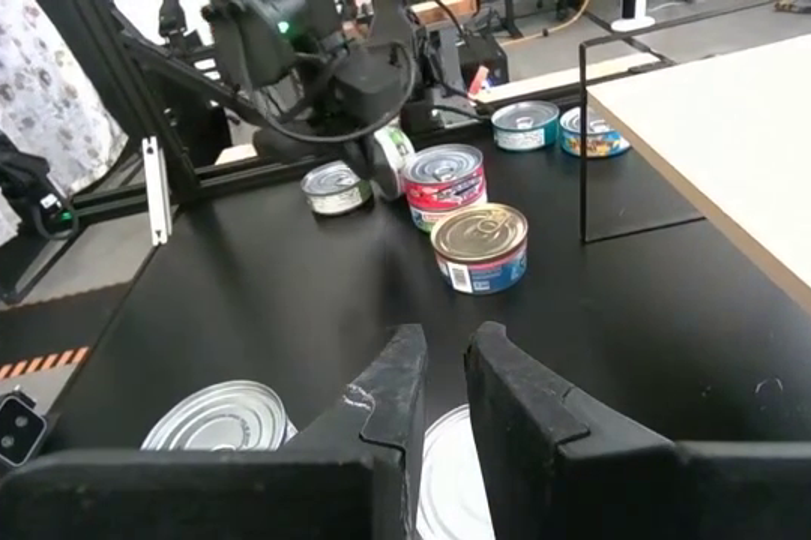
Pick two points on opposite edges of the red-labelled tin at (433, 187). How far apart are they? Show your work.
Actual size: about 8.3 cm
Endpoints: (405, 196), (484, 173)
Size in pixels = sqrt((484 - 405)^2 + (196 - 173)^2) = 82 px
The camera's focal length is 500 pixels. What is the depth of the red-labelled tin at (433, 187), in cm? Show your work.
Distance = focal length * actual size / size in pixels = 500 * 8.3 / 82 = 50.6 cm
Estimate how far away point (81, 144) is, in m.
2.578
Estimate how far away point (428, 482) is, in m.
0.236
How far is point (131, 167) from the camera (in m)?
2.770
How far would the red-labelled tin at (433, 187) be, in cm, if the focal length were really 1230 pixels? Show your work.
Distance = focal length * actual size / size in pixels = 1230 * 8.3 / 82 = 124.5 cm
